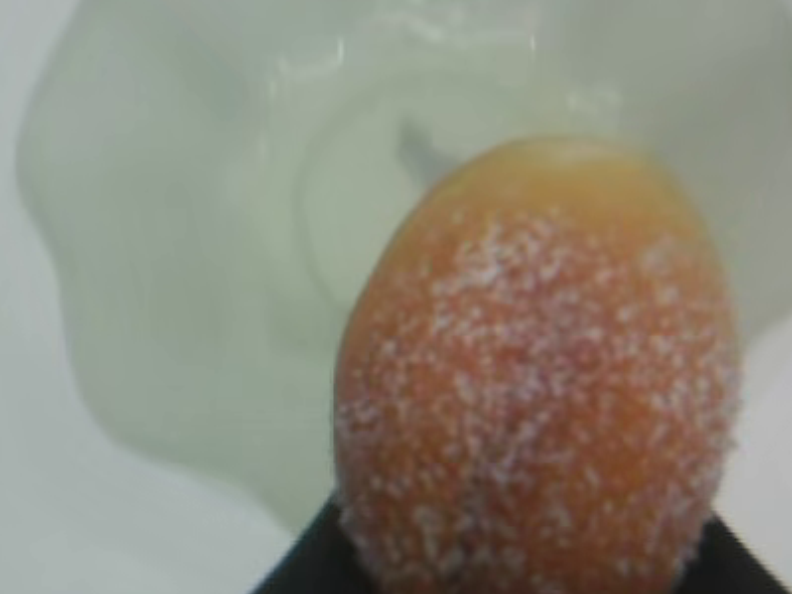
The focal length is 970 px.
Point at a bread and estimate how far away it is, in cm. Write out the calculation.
Location: (536, 463)
Endpoints: (335, 446), (721, 472)
Size in the image = √((721 − 335)² + (472 − 446)²) = 387 px
Physical size ≈ 3.8 cm
Depth = focal length × physical size ÷ size in the image = 970 × 3.8 ÷ 387 = 9.5 cm
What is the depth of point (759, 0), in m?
0.285
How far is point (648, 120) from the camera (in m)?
0.315
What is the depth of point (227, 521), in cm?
28.7
